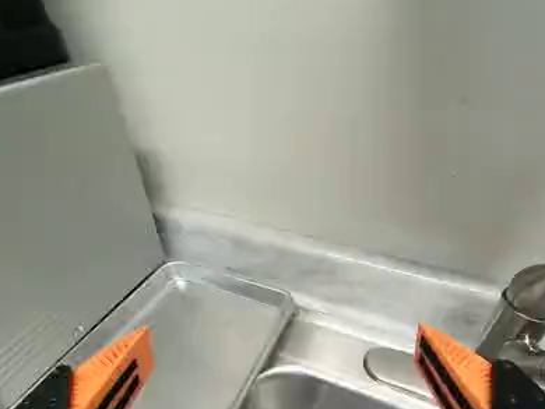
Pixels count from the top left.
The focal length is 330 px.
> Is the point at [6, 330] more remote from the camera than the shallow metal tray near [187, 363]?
no
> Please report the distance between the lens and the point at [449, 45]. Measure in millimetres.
318 millimetres
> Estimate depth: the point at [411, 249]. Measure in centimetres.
42.3 centimetres
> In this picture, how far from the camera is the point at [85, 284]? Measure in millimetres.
404 millimetres
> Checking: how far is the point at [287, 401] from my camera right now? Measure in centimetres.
40.5 centimetres
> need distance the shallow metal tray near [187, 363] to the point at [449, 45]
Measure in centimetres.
44.7 centimetres
